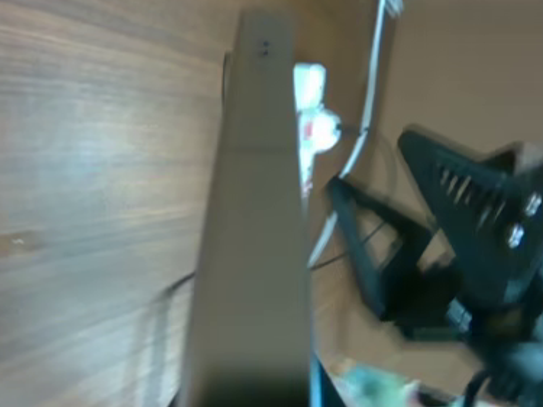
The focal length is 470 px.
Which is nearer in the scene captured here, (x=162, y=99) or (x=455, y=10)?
(x=162, y=99)

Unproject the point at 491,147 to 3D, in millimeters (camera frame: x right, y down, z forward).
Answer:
(409, -105, 874)

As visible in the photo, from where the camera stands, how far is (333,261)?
86.3 cm

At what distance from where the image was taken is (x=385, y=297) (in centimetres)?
26.9

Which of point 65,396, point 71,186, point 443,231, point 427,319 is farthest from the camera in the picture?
point 65,396

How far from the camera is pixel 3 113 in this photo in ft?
0.931

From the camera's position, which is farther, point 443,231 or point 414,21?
point 414,21

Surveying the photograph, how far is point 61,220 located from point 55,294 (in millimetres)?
55

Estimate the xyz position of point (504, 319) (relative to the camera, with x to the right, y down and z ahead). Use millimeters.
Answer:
(109, 54, 221)

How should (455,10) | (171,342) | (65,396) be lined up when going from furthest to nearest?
1. (455,10)
2. (171,342)
3. (65,396)

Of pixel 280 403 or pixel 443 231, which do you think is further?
pixel 443 231

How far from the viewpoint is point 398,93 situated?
37.32 inches

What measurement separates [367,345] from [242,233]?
3.291 ft

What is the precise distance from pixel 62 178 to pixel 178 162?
12.4cm

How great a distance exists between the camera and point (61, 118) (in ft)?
1.048

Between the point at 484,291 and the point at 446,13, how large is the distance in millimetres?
820

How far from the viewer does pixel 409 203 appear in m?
0.959

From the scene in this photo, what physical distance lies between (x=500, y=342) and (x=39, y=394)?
12.41 inches

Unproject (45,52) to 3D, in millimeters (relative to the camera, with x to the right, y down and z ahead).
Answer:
(-147, -98, 300)

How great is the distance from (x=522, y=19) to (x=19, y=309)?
892 millimetres

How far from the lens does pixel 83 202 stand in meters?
0.349

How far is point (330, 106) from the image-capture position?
2.365 feet

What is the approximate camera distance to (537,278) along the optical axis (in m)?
0.207
